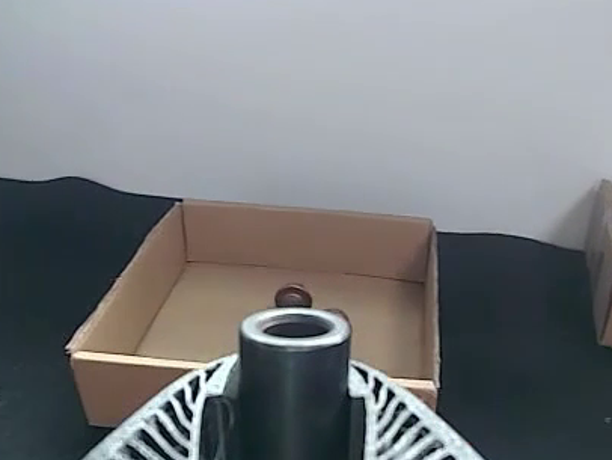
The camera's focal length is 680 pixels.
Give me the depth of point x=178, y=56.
In this image, the depth of point x=178, y=56 is roughly 47.4 cm.
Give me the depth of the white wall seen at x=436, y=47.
In this image, the depth of the white wall seen at x=436, y=47 is roughly 42.9 cm.
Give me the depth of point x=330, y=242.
In this image, the depth of point x=330, y=242 is roughly 41.4 cm.
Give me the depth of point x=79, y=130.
In this image, the depth of point x=79, y=130 is roughly 51.9 cm.
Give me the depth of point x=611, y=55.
In this image, the depth of point x=611, y=55 is roughly 40.7 cm.
